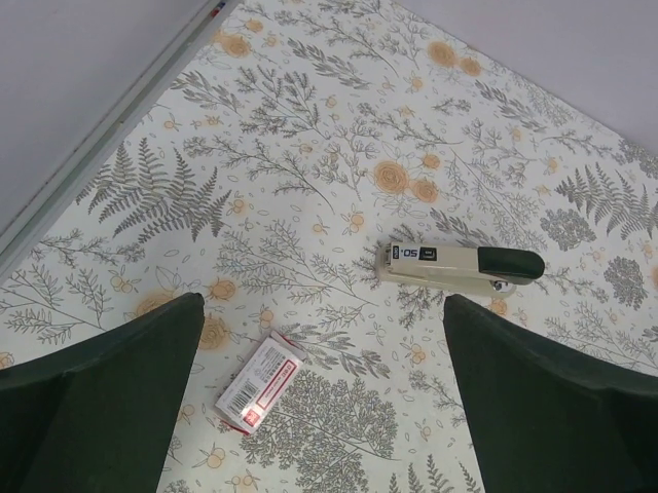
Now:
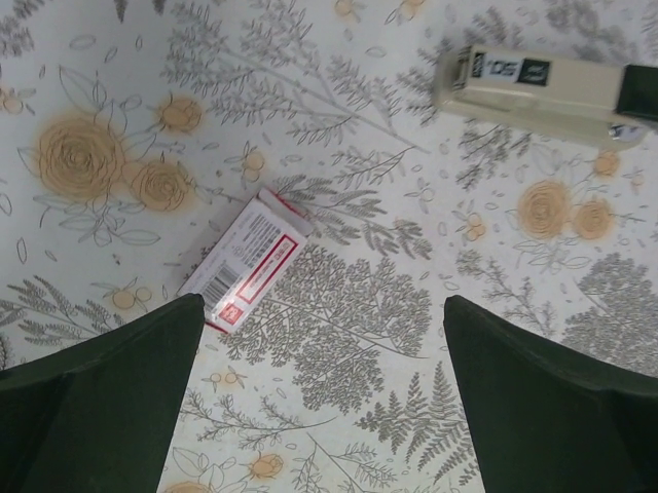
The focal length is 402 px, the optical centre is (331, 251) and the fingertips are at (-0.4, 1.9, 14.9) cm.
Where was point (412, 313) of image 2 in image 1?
[383, 421]
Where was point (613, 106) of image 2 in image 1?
[478, 268]
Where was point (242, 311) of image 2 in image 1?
[259, 416]
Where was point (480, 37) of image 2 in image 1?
[399, 238]
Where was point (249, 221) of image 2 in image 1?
[264, 351]
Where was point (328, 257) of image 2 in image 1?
[317, 379]
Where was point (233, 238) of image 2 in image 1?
[254, 363]
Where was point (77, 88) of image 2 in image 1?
[164, 277]
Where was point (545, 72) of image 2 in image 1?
[434, 253]
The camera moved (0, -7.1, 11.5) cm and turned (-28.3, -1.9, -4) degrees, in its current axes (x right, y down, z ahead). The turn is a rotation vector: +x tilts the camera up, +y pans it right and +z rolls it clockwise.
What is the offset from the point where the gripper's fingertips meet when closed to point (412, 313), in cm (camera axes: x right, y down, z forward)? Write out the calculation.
In image 1: (383, 421)
Lens distortion: small
Corrected for the turn = (383, 421) rotated by (28.3, 1.9, 4) degrees = (388, 217)
Disparity in y = 217 - 313 = -96 px
Pixels from centre = 217 - 251 = -34 px
Depth = (focal length * move down - pixels from centre * move ahead) / disparity = (402 * (-7.1) - (-34) * 11.5) / (-96) = (-2854.2 - (-391)) / (-96) = -2463.2 / (-96) = 25.7 cm
Right of the camera = (x - centre x) * depth / focal length = (412 - 331) * 25.7 / 402 = 5.2 cm
Down from the camera = (y - centre y) * depth / focal length = (313 - 251) * 25.7 / 402 = 4.0 cm
From the fingertips = (right, down, depth) - fingertips = (5.2, 4.0, 25.7) - (-0.4, 1.9, 14.9) = (5.6, 2.1, 10.8) cm
Would closing now pinch that exact spot? no
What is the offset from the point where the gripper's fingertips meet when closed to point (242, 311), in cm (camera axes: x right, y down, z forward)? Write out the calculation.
In image 1: (259, 416)
Lens distortion: small
Corrected for the turn = (259, 416) rotated by (28.3, 1.9, 4) degrees = (274, 204)
Disparity in y = 204 - 311 = -107 px
Pixels from centre = 204 - 251 = -47 px
Depth = (focal length * move down - pixels from centre * move ahead) / disparity = (402 * (-7.1) - (-47) * 11.5) / (-107) = (-2854.2 - (-540.5)) / (-107) = -2313.7 / (-107) = 21.6 cm
Right of the camera = (x - centre x) * depth / focal length = (242 - 331) * 21.6 / 402 = -4.8 cm
Down from the camera = (y - centre y) * depth / focal length = (311 - 251) * 21.6 / 402 = 3.2 cm
From the fingertips = (right, down, depth) - fingertips = (-4.8, 3.2, 21.6) - (-0.4, 1.9, 14.9) = (-4.4, 1.3, 6.7) cm
Would closing now pinch that exact spot? no
